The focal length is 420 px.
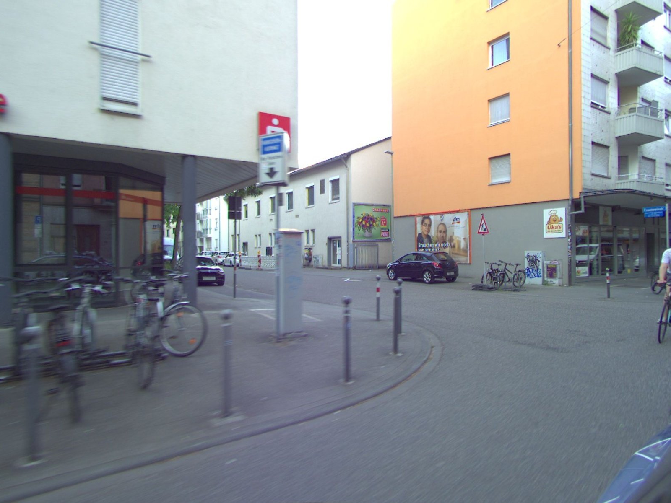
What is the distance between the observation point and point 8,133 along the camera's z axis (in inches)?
265

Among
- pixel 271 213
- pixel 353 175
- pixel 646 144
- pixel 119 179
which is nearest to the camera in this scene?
pixel 119 179

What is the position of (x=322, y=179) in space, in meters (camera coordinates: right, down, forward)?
(-1.17, -5.89, 35.37)

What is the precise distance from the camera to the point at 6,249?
265 inches

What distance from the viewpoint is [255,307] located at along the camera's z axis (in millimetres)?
9712

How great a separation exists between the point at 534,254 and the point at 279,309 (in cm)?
1553

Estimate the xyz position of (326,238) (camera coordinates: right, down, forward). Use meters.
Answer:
(-0.77, -1.07, 34.75)

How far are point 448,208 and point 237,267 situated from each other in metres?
14.3

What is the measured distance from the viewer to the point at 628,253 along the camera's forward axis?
22442 millimetres

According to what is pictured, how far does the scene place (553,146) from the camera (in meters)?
18.2

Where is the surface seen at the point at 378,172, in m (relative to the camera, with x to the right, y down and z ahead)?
(3.35, -5.96, 33.04)

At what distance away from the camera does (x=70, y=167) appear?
8.68 m

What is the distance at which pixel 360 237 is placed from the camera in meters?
32.0

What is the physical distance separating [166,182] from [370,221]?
861 inches

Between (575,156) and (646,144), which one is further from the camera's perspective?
(646,144)

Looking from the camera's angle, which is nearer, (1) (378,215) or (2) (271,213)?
(1) (378,215)

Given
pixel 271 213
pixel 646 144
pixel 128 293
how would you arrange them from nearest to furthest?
pixel 128 293
pixel 646 144
pixel 271 213

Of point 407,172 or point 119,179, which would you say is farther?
point 407,172

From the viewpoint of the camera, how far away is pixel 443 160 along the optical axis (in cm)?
2304

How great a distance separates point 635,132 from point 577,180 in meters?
4.40

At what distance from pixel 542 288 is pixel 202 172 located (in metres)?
12.9

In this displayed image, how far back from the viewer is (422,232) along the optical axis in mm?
24349

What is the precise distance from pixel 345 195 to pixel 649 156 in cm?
1843
